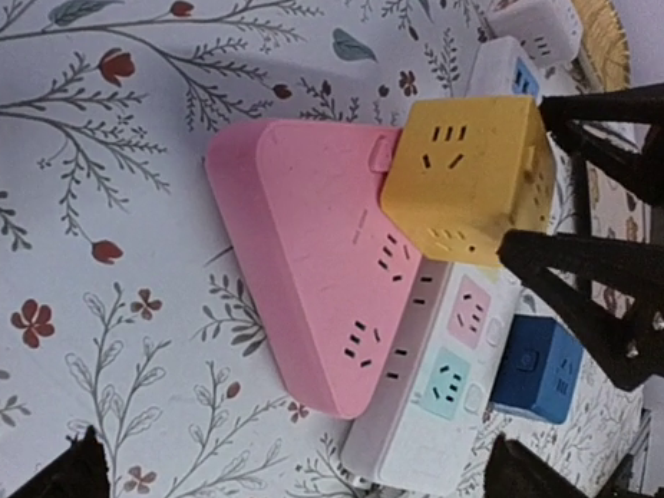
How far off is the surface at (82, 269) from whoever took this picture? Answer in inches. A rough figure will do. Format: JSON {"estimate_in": 7}
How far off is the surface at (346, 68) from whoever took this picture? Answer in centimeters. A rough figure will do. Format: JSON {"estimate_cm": 25}
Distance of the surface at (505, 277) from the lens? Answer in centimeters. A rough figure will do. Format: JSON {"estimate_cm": 29}
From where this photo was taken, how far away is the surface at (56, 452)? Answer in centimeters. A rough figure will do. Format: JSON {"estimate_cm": 16}
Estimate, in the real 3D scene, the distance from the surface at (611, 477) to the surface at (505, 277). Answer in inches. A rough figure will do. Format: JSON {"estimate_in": 19}
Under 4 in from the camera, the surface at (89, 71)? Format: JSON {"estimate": false}
